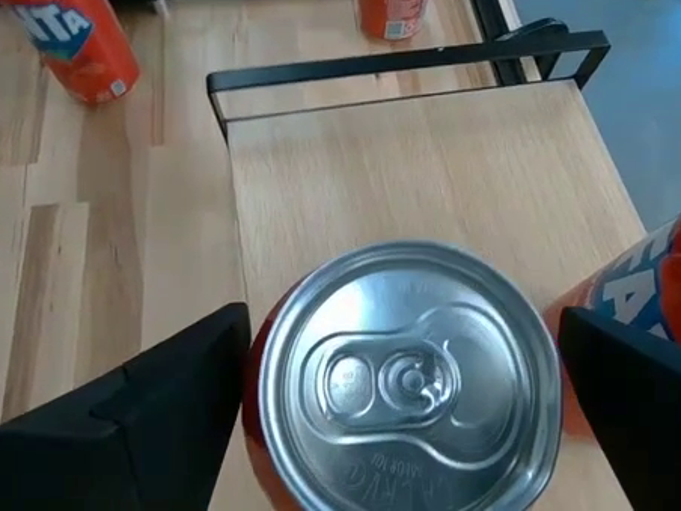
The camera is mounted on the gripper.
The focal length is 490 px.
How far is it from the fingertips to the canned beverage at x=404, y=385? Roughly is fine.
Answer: Around 1 in
